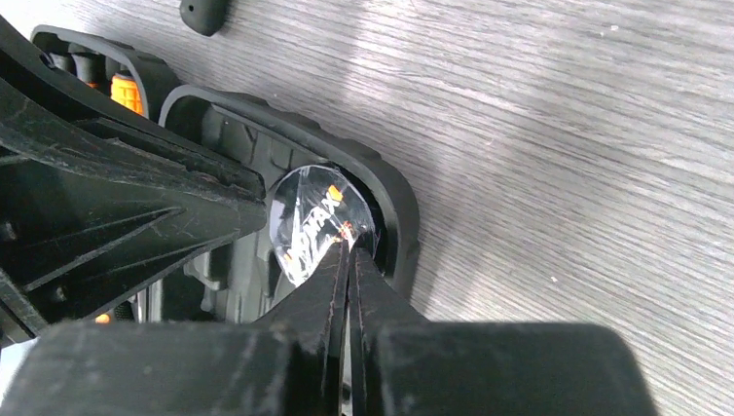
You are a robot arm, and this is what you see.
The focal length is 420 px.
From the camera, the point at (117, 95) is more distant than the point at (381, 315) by 5.2 in.
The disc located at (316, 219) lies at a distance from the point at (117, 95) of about 5.5 in.
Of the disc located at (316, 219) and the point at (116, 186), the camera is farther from the disc located at (316, 219).
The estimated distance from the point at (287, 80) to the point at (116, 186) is 4.0 in.
